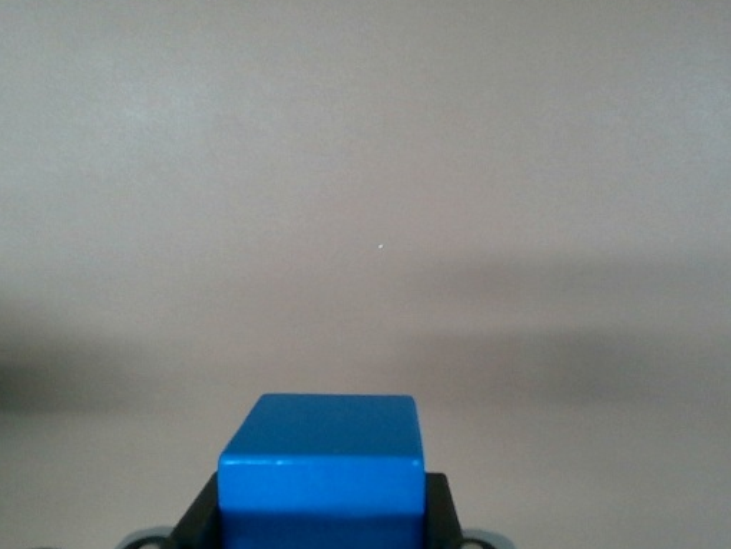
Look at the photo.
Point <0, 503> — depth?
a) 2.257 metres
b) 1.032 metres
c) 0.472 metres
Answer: c
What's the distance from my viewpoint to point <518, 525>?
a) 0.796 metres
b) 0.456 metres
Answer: b
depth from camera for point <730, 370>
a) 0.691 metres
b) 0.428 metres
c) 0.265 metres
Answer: b
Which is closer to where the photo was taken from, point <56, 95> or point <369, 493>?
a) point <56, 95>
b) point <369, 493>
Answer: b
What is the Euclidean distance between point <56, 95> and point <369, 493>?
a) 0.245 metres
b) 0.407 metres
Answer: b
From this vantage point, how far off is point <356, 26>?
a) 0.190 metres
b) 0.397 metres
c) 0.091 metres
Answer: b
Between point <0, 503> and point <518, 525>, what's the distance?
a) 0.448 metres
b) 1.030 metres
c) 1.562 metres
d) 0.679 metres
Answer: a
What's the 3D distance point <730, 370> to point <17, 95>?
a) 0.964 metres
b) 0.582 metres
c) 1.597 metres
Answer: b
